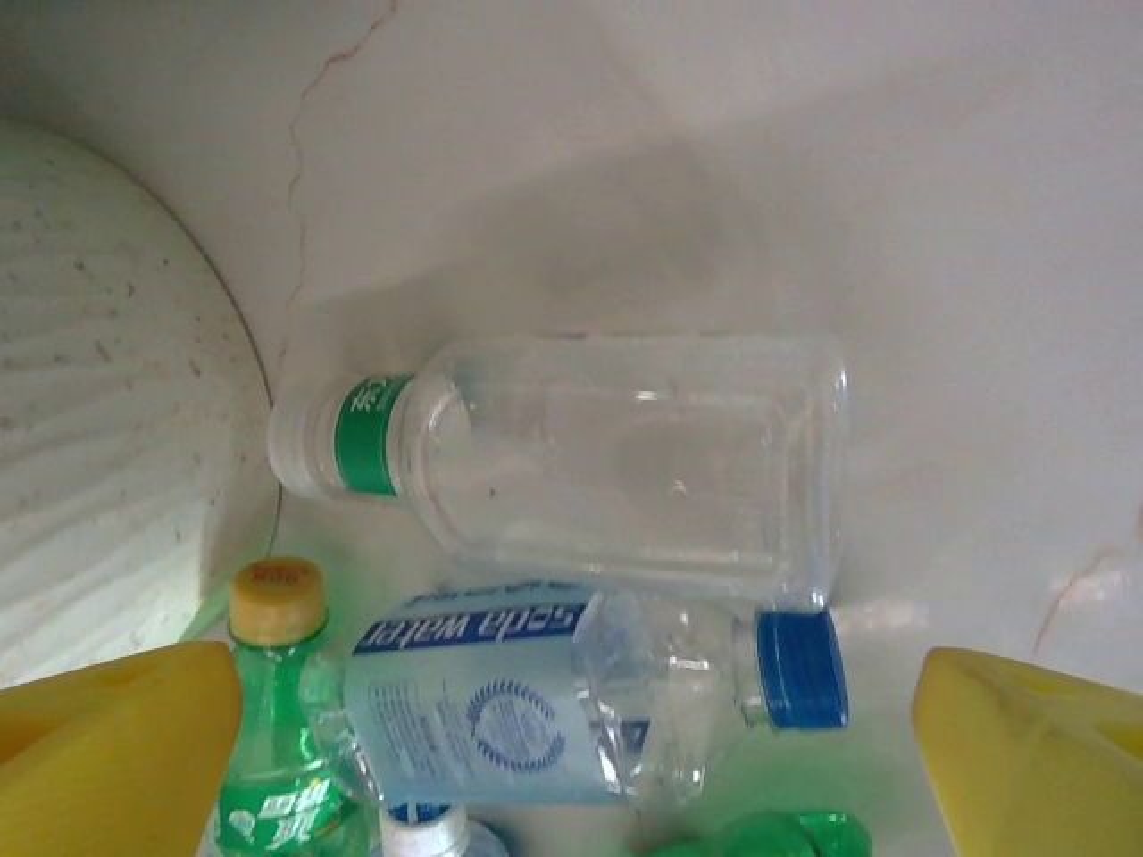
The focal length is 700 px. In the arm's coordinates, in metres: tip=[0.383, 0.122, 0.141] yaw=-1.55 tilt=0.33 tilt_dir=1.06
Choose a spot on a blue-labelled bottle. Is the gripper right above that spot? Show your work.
Blue-labelled bottle: pixel (536, 698)
Spot straight below the gripper: (658, 505)
Error right in the image ≈ -0.032 m
Error up in the image ≈ -0.065 m
Image right, in the arm's axes = (cos(yaw), sin(yaw)) = (cos(-1.55), sin(-1.55)) = (0.021, -1.000)
Image up, in the arm's axes = (-sin(yaw), cos(yaw)) = (1.000, 0.021)
Move = error right × image right + error up × image up = -0.032 × (0.021, -1.000) + (-0.065) × (1.000, 0.021) = (-0.066, 0.031) m
New position = tip + move = (0.383, 0.122) + (-0.066, 0.031) = (0.317, 0.153) m
Distance to move = √((-0.066)² + 0.031²) = 0.073 m
Lined up (within 0.02 m)? 0.073 ≥ 0.02, so no
